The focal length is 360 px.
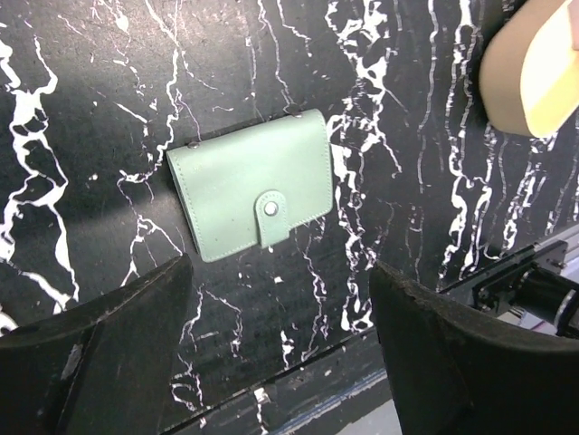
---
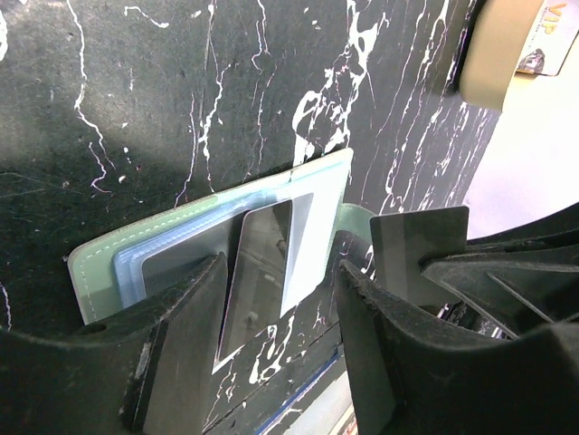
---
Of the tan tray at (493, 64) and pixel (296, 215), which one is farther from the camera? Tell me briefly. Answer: The tan tray at (493, 64).
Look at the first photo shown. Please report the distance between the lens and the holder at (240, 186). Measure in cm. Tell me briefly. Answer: Roughly 22.0 cm.
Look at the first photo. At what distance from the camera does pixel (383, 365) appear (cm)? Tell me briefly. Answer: Roughly 40.0 cm from the viewpoint.
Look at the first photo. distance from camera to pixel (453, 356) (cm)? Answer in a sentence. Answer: Pixel (453, 356) sits about 7.4 cm away.
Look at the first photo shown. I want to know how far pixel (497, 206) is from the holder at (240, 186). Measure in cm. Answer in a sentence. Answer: The distance is about 32.5 cm.
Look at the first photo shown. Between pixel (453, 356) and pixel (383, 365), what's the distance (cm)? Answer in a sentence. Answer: They're about 36.2 cm apart.
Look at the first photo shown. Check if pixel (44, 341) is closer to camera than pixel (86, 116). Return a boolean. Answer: true
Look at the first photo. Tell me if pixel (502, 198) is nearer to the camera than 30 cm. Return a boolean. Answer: false
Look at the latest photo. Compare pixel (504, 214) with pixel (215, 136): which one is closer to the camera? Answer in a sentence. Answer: I'd say pixel (215, 136).
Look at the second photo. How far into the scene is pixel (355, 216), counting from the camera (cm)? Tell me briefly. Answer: Estimated at 26.3 cm.
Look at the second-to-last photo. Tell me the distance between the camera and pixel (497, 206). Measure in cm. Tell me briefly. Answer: Roughly 40.0 cm.
